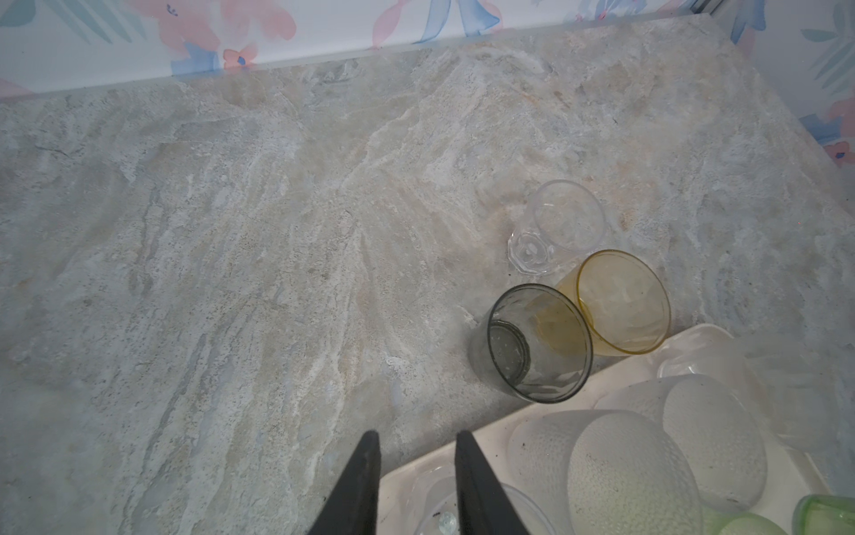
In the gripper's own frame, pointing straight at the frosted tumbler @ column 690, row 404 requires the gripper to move down.
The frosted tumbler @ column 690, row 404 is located 21 cm from the end effector's fingertips.
